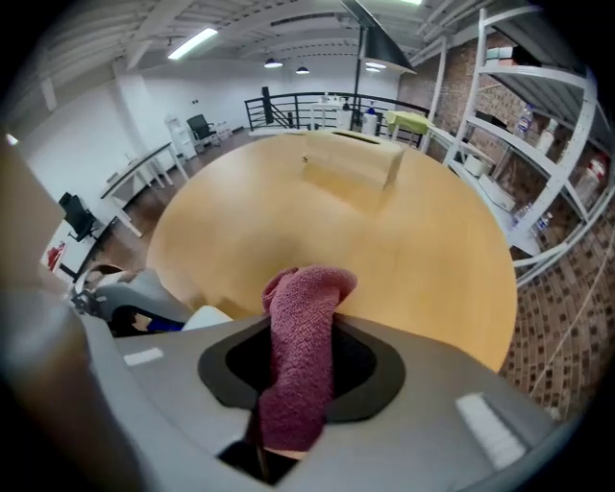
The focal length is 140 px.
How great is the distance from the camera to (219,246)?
0.760 ft

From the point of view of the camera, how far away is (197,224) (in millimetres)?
269

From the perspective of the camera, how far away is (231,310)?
16.9 cm

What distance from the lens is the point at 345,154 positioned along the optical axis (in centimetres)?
29.2

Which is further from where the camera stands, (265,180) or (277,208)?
(265,180)

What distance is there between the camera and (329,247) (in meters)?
0.219

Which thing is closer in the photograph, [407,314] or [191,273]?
[407,314]

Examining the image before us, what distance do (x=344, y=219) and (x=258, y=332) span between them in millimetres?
222

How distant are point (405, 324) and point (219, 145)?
4.354 meters

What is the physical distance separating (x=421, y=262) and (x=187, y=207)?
1.678 feet

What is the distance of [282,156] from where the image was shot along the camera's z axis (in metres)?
0.434

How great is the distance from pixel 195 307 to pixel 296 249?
17.4 cm

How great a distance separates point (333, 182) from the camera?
32.2 centimetres

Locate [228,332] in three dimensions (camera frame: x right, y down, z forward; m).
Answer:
(-0.042, 0.049, 0.065)

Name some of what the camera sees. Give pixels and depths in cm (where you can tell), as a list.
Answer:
- bottle (207, 318)
- cloth (301, 355): 6.9 cm

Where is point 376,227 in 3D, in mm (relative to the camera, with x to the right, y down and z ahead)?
(122, -25, 236)

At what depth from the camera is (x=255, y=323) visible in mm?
80

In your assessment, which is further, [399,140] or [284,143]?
[399,140]
